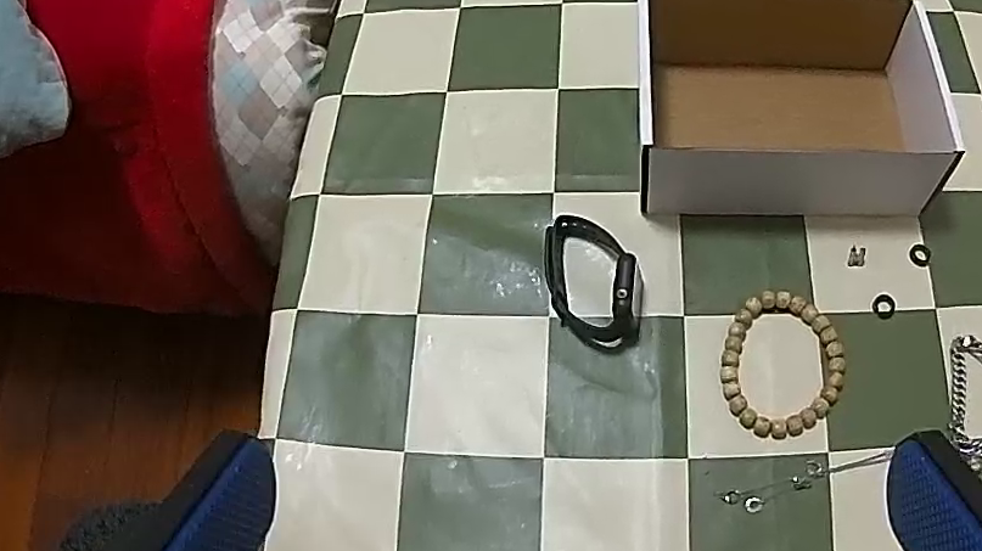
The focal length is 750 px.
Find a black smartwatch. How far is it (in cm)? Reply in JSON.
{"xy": [615, 333], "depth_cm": 39.8}
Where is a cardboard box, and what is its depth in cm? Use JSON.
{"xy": [776, 102], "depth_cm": 47.5}
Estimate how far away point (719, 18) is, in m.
0.457
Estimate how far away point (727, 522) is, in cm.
35.4
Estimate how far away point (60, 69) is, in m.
0.470
